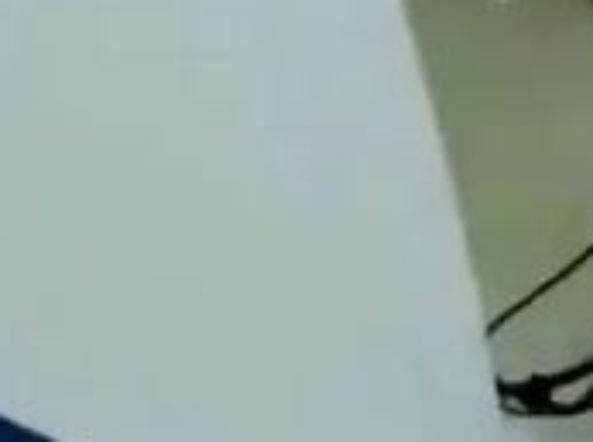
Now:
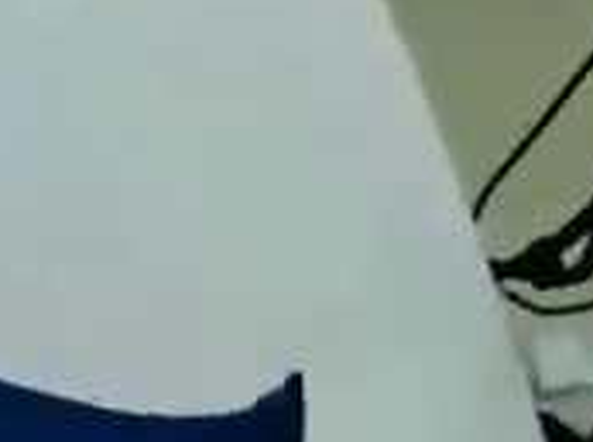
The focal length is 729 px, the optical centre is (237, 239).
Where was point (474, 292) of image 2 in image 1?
[483, 397]
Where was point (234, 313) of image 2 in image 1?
[304, 386]
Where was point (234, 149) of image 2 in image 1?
[310, 249]
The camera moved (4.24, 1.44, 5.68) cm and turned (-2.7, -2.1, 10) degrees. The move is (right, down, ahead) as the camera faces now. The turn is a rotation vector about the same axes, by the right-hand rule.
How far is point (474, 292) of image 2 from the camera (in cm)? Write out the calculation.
Match in image 1: (483, 397)
Lens distortion: too large to triangulate
Depth ~ 20.4 cm
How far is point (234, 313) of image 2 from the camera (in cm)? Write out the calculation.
Match in image 1: (304, 386)
Lens distortion: small
With the camera's turn undone = (304, 386) rotated by (2.7, 2.1, -10) degrees = (352, 335)
Shift in x = 352 - 234 = 118 px
Pixels from centre = 352 - 237 = 115 px
Depth = (focal length * move right - pixels from centre * move ahead) / shift = (729 * 4.24 - 115 * 5.68) / 118 = (3090.96 - 653.2) / 118 = 2437.76 / 118 = 20.7 cm
